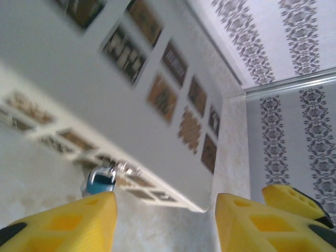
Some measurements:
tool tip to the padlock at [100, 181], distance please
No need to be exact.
About 4 inches.
